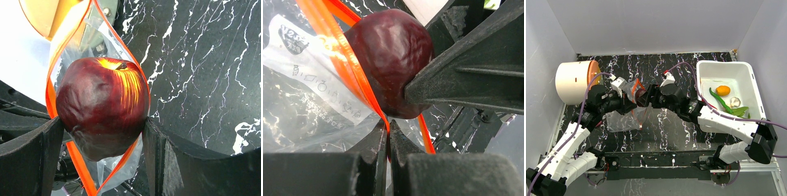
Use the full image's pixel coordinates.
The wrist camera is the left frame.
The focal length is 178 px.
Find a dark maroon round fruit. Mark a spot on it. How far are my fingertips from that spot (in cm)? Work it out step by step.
Where the fingertips would meet: at (103, 120), depth: about 14.9 cm
Dark maroon round fruit: at (102, 105), depth: about 11.1 cm
Ahead = object depth - fingertip depth = 11.1 - 14.9 = -3.8 cm
Right of the fingertips: about 0.2 cm
Down from the fingertips: about -1.4 cm
Distance = sqrt(ahead^2 + right^2 + down^2) = sqrt((-3.8)^2 + 0.2^2 + (-1.4)^2) = 4.1 cm
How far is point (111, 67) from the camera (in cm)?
12.4
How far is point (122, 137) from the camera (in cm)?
12.1
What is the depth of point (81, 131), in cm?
12.0
